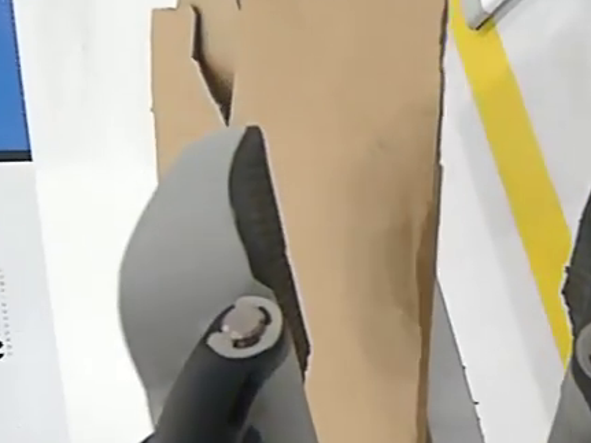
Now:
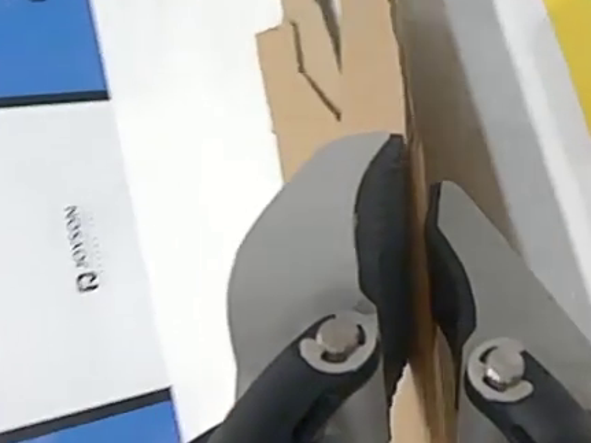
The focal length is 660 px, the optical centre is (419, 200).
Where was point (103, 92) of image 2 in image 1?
[25, 152]
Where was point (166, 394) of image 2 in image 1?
out of view
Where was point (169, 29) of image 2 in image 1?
[95, 94]
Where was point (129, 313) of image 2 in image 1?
[35, 385]
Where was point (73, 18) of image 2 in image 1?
[0, 76]
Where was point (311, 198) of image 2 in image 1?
moved
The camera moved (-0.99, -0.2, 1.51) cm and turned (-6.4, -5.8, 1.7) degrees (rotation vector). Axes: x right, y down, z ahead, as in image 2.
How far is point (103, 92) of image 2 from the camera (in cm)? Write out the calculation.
In image 1: (25, 152)
Lens distortion: too large to triangulate
Depth: about 302.2 cm
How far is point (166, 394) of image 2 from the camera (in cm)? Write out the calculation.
In image 1: out of view, so can't triangulate
Depth: about 269.1 cm
